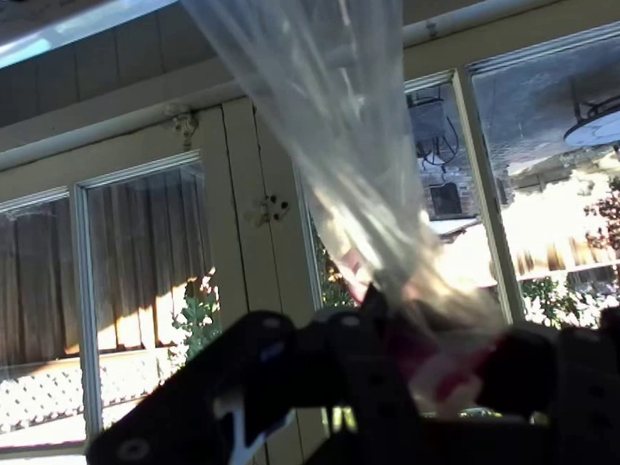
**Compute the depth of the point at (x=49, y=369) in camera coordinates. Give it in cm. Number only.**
84.7

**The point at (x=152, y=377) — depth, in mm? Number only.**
796

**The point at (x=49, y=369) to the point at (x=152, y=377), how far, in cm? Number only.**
19.7

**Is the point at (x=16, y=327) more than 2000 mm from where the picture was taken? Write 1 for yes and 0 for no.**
0

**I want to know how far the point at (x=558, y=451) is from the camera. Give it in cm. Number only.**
7.7

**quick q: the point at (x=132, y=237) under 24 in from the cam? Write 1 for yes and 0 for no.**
0

